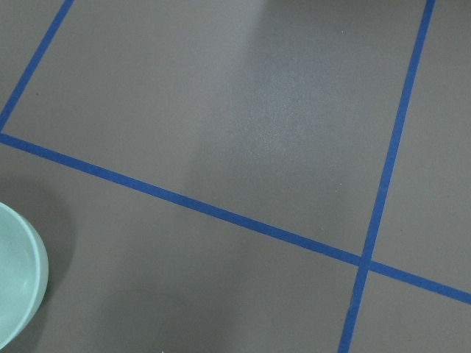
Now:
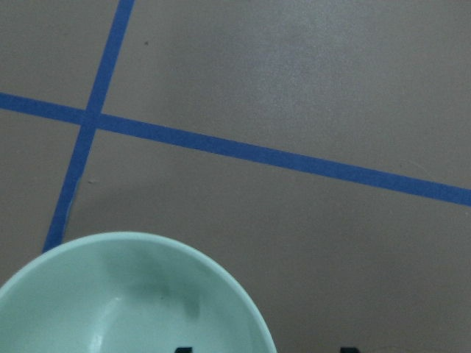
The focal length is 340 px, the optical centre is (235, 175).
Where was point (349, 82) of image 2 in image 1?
[152, 133]
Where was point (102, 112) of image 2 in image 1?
[2, 131]
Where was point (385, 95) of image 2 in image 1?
[171, 143]
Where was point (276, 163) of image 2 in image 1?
[97, 175]
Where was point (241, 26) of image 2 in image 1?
[95, 92]
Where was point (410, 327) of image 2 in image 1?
[154, 280]
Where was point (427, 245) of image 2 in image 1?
[176, 233]
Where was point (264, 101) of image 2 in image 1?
[99, 137]
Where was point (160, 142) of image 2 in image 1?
[32, 153]
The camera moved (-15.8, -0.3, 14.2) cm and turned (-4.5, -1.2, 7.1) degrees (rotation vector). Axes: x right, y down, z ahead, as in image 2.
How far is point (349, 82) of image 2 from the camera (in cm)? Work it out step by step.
Same point in image 1: (152, 133)
Lens distortion: small
Without the rotation = (152, 133) rotated by (4.5, 1.2, -7.1) degrees = (152, 116)
Shift in x = 152 - 349 = -197 px
Pixels from centre = 152 - 235 = -83 px
Depth = (focal length * move right - pixels from centre * move ahead) / shift = (340 * (-15.8) - (-83) * 14.2) / (-197) = (-5372 - (-1178.6)) / (-197) = -4193.4 / (-197) = 21.3 cm
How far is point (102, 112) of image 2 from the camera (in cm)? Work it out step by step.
Same point in image 1: (2, 131)
Lens distortion: small
Without the rotation = (2, 131) rotated by (4.5, 1.2, -7.1) degrees = (5, 133)
Shift in x = 5 - 102 = -97 px
Pixels from centre = 5 - 235 = -230 px
Depth = (focal length * move right - pixels from centre * move ahead) / shift = (340 * (-15.8) - (-230) * 14.2) / (-97) = (-5372 - (-3266)) / (-97) = -2106 / (-97) = 21.7 cm
